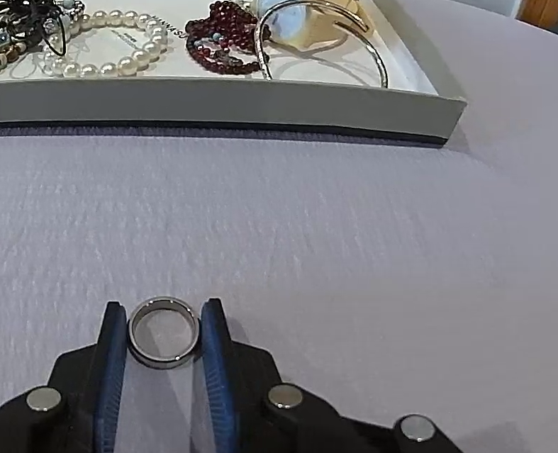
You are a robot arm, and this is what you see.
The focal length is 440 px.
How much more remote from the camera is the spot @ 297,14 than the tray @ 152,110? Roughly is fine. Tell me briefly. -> About 5 centimetres further away.
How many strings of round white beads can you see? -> Just one
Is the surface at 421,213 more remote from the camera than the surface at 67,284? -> yes
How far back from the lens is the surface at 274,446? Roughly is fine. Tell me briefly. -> 7 centimetres or so.
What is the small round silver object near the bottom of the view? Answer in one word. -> Ring
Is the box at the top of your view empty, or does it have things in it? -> It has several pieces of jewellery in it.
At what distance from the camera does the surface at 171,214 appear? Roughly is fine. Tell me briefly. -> Estimated at 15 centimetres.
